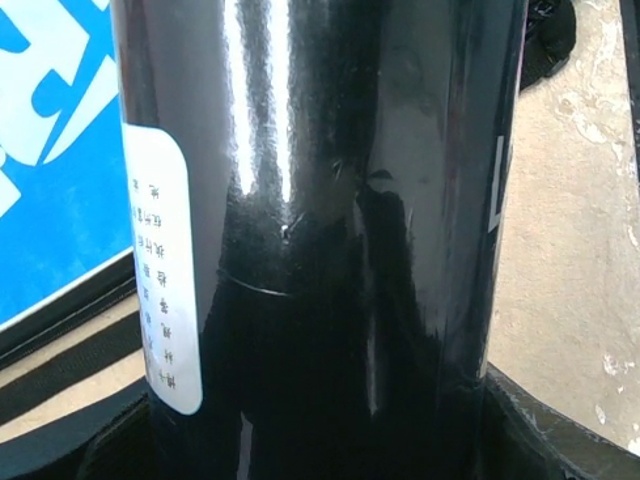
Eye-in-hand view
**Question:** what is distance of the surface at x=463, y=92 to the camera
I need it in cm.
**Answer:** It's 7.5 cm away.

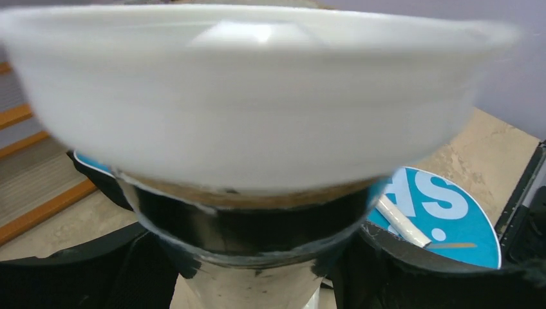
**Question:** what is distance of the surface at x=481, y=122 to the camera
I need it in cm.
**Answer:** It's 64.1 cm away.

